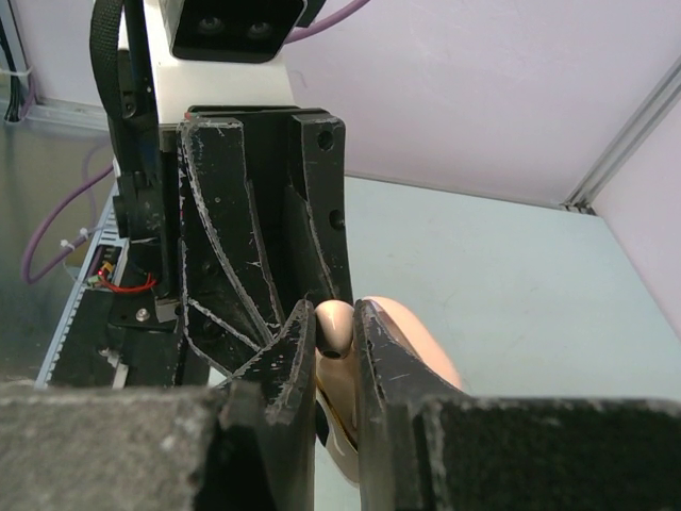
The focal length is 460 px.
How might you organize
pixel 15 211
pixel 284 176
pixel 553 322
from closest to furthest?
pixel 284 176 < pixel 15 211 < pixel 553 322

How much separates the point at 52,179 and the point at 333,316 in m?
0.634

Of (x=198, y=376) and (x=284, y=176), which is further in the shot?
(x=198, y=376)

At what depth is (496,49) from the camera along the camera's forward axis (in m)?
0.720

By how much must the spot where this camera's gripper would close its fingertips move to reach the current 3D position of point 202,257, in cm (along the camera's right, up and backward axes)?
(-5.4, 1.7, -3.6)

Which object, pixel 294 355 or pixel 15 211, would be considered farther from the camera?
pixel 15 211

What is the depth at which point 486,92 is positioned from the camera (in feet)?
2.537

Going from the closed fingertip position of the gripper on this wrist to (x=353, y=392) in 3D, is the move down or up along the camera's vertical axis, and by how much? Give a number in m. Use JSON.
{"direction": "down", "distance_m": 0.024}

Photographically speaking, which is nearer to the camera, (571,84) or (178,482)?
(178,482)

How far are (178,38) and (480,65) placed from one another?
68.3cm

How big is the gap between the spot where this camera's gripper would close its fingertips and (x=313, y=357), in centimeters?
5.1

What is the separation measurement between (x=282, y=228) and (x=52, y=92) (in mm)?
714

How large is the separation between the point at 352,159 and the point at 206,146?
2.341ft

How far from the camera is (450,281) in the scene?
2.227ft

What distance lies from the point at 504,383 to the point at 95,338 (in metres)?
0.484

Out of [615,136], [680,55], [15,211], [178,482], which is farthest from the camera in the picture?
[615,136]

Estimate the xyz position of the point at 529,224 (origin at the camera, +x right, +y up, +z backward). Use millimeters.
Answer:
(340, 56, -825)

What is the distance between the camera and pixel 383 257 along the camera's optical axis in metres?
0.680

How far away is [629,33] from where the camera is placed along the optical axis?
71.6 cm

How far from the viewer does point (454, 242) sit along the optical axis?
0.742 m

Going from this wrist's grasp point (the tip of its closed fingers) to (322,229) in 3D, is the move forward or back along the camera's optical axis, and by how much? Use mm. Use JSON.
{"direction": "forward", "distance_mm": 38}

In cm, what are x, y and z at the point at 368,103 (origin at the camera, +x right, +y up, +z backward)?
(4.7, 25.7, -77.6)

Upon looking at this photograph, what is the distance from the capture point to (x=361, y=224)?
0.717 meters

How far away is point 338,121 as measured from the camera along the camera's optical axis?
0.615 feet

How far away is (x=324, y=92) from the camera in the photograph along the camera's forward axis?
0.753 meters

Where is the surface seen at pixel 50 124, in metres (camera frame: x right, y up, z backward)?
(-0.444, 0.201, -0.693)

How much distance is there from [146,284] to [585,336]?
609 mm
